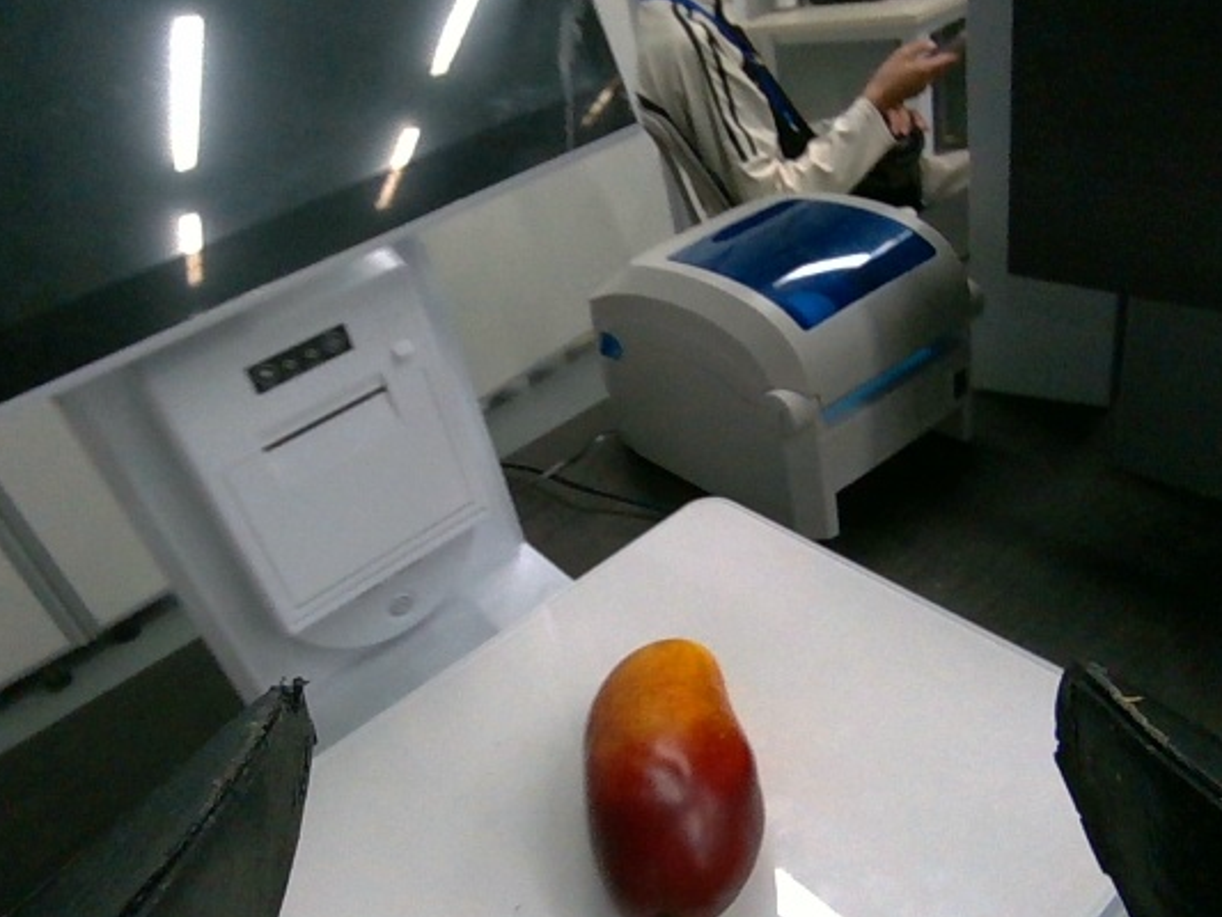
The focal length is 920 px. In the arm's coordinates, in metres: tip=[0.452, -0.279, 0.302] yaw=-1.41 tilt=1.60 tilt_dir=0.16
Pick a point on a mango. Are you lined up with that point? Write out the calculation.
Mango: at (675, 785)
Where the gripper would land if lowered vertically: below the image
Gap right in the image: about -0.020 m
Gap up in the image: about 0.145 m
Image right, in the arm's axes = (cos(yaw), sin(yaw)) = (cos(-1.41), sin(-1.41)) = (0.160, -0.987)
Image up, in the arm's axes = (-sin(yaw), cos(yaw)) = (0.987, 0.160)
Move = gap right * image right + gap up * image up = -0.020 * (0.160, -0.987) + 0.145 * (0.987, 0.160) = (0.140, 0.043) m
Goal = tip + move = (0.452, -0.279) + (0.140, 0.043) = (0.592, -0.236) m
Length of the move = sqrt(0.140^2 + 0.043^2) = 0.146 m
Lined up (within 0.02 m)? 0.146 >= 0.02, so no
